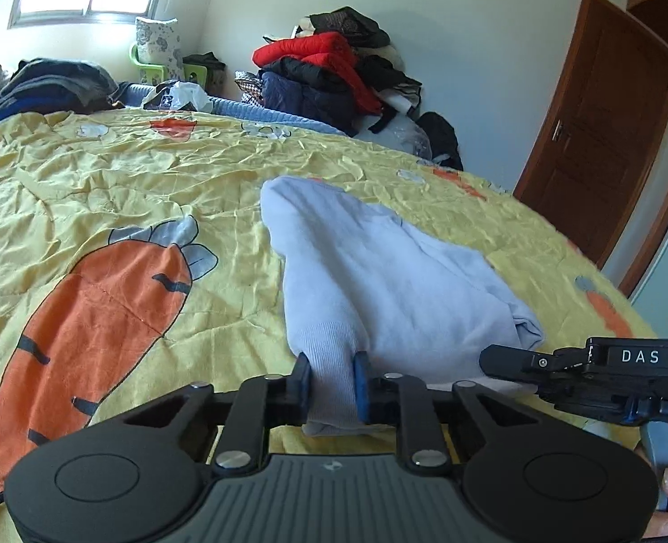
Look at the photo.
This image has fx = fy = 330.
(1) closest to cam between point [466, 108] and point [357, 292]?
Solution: Point [357, 292].
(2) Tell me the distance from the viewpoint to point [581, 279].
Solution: 17.3 inches.
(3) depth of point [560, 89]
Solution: 58.7 inches.
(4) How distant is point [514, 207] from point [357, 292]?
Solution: 24.1 inches.
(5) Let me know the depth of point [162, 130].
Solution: 18.0 inches.
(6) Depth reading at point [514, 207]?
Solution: 25.9 inches.
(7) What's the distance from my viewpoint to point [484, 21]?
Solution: 58.0 inches.
